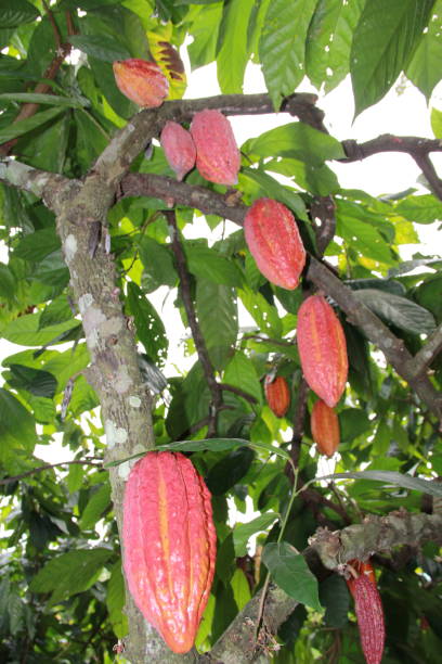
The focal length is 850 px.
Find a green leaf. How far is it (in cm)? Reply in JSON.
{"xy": [295, 144], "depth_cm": 119.4}
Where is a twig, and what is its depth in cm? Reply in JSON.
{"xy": [195, 326], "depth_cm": 136.5}
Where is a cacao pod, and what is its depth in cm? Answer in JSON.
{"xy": [168, 545], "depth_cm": 80.1}
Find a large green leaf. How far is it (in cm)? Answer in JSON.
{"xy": [217, 319], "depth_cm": 143.2}
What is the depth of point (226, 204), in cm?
112.8
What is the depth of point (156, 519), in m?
0.80
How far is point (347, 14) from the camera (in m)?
1.02
